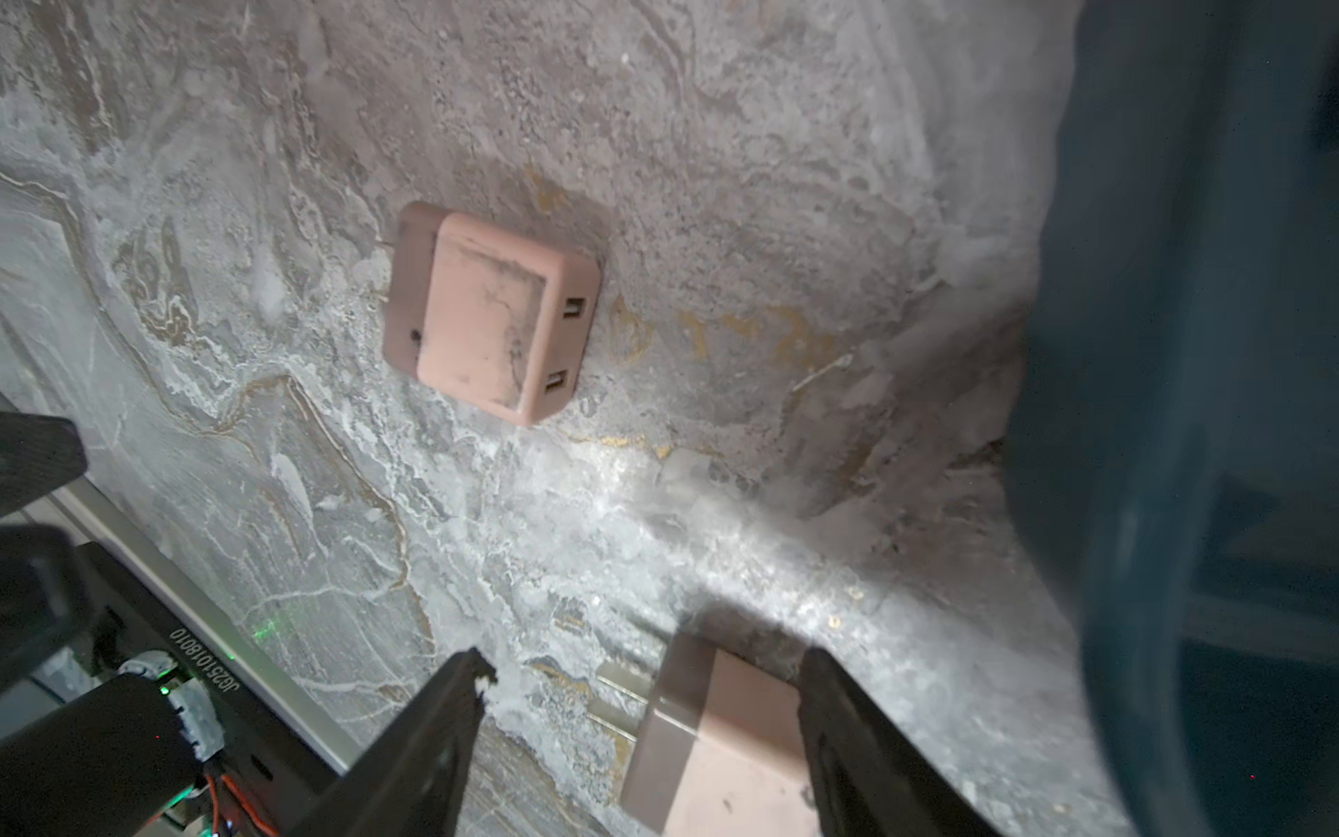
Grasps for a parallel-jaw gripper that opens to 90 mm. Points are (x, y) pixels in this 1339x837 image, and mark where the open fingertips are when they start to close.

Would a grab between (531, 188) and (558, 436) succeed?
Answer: Yes

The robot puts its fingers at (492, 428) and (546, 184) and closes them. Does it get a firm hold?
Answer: Yes

